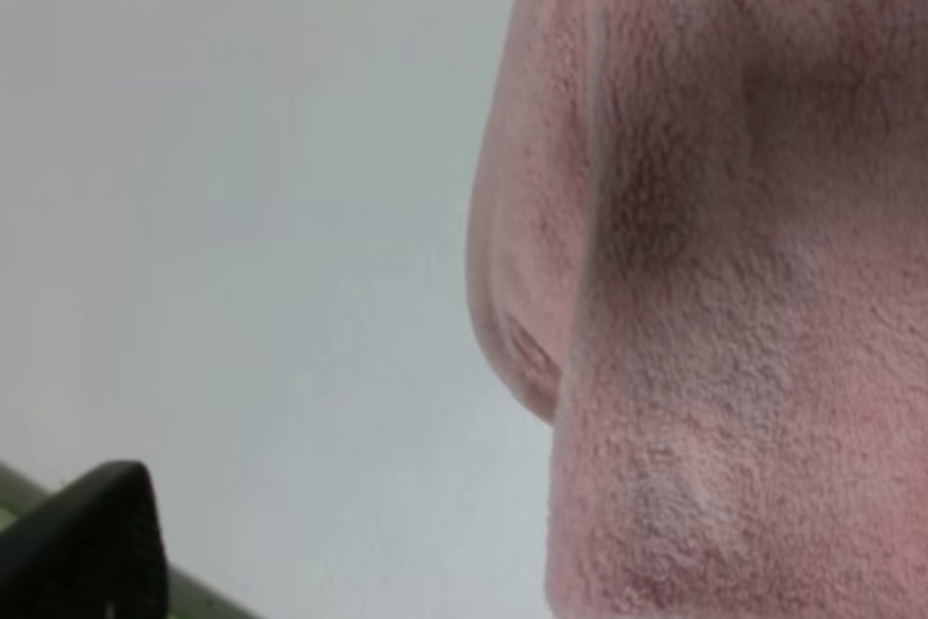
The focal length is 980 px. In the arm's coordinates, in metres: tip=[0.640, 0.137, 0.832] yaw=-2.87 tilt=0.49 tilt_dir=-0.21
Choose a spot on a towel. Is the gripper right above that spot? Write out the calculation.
Towel: at (754, 254)
Where the gripper would land: (682, 400)
Error right in the image ≈ 0.010 m
Error up in the image ≈ 0.025 m
Image right, in the arm's axes = (cos(yaw), sin(yaw)) = (cos(-2.87), sin(-2.87)) = (-0.963, -0.268)
Image up, in the arm's axes = (-sin(yaw), cos(yaw)) = (0.268, -0.963)
Move = error right × image right + error up × image up = 0.010 × (-0.963, -0.268) + 0.025 × (0.268, -0.963) = (-0.003, -0.027) m
New position = tip + move = (0.640, 0.137) + (-0.003, -0.027) = (0.637, 0.110) m
Distance to move = √((-0.003)² + (-0.027)²) = 0.027 m
Lined up (within 0.02 m)? 0.027 ≥ 0.02, so no
